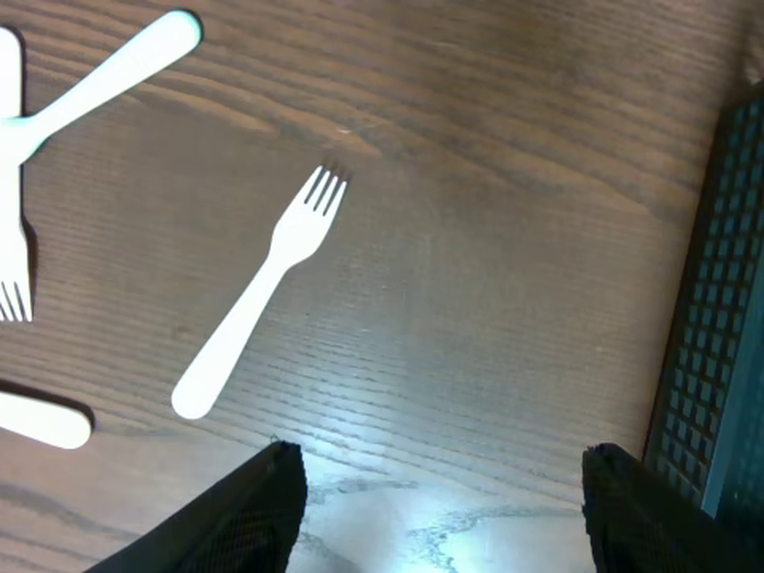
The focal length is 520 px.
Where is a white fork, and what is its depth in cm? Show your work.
Pixel: (257, 295)
Edges: (184, 418), (336, 173)
Apparent span = sqrt((336 - 184)^2 + (418 - 173)^2) = 288 px
Real span ≈ 16.5 cm
Depth = focal length * real span / apparent span = 520 * 16.5 / 288 = 29.8 cm
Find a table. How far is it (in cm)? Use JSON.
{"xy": [498, 239], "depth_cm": 30.0}
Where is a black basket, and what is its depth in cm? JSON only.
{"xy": [752, 319], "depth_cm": 22.6}
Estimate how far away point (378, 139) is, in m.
0.29
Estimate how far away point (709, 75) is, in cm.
30.1
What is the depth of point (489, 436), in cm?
30.6
